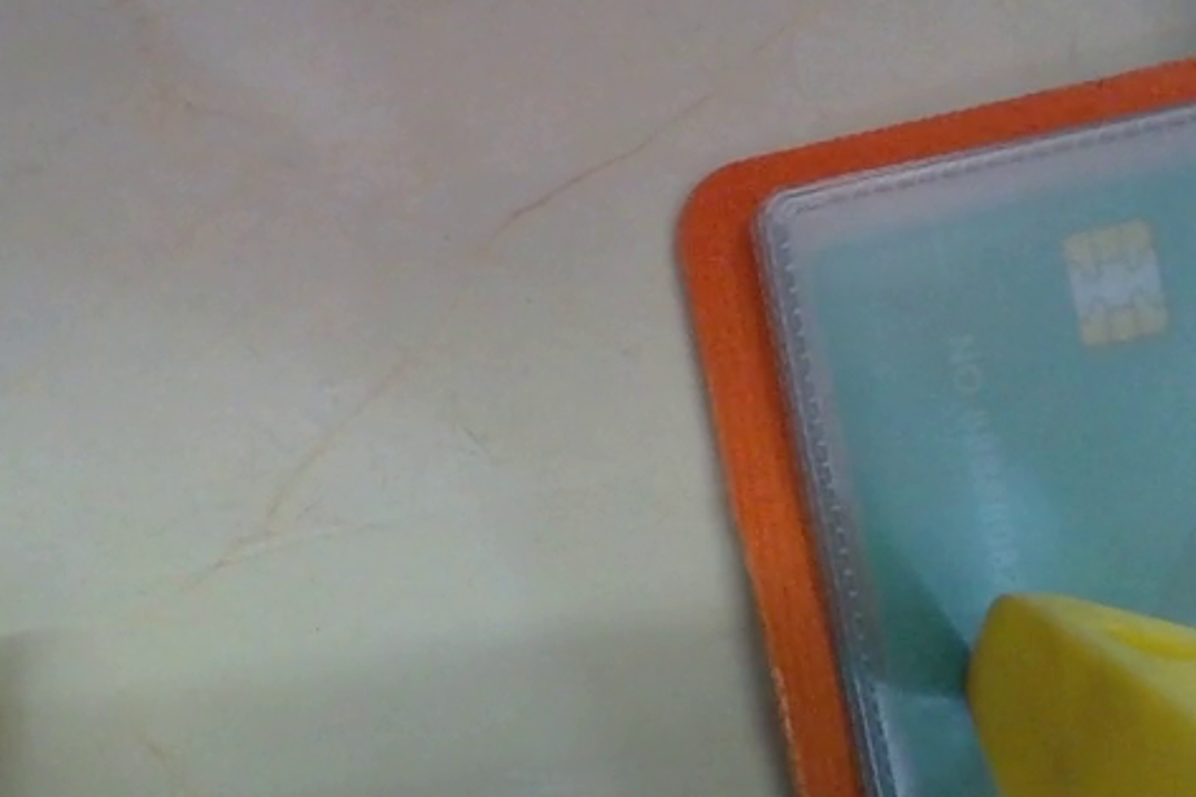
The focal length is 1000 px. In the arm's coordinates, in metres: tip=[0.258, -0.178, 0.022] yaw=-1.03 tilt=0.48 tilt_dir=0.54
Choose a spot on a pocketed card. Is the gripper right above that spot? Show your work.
Pocketed card: pixel (1060, 411)
Spot straight below the gripper: (470, 626)
Error right in the picture: about 0.059 m
Error up in the picture: about 0.021 m
Picture right, in the arm's axes = (cos(yaw), sin(yaw)) = (cos(-1.03), sin(-1.03)) = (0.515, -0.857)
Picture up, in the arm's axes = (-sin(yaw), cos(yaw)) = (0.857, 0.515)
Move = error right * picture right + error up * picture up = 0.059 * (0.515, -0.857) + 0.021 * (0.857, 0.515) = (0.048, -0.040) m
Goal = tip + move = (0.258, -0.178) + (0.048, -0.040) = (0.306, -0.218) m
Length of the move = sqrt(0.048^2 + (-0.040)^2) = 0.062 m
Lined up (within 0.02 m)? 0.062 >= 0.02, so no
